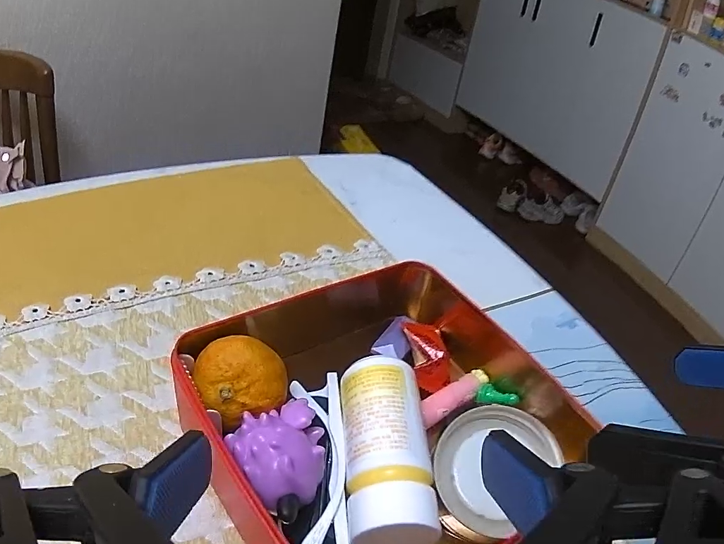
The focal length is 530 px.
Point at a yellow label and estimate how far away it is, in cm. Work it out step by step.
Location: (379, 407)
Edge pixels: (343, 417), (407, 410)
Span in pixels = sqrt((407 - 343)^2 + (417 - 410)^2) = 64 px
Real span ≈ 3.4 cm
Depth = focal length * real span / span in pixels = 530 * 3.4 / 64 = 28.2 cm
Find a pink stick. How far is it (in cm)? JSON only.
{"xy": [447, 400], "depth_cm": 30.3}
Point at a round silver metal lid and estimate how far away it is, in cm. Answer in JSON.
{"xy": [461, 472], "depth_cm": 27.1}
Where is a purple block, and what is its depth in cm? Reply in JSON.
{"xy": [390, 336], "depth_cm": 35.8}
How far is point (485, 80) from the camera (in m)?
2.314
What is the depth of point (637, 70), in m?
1.612
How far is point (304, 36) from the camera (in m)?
1.170
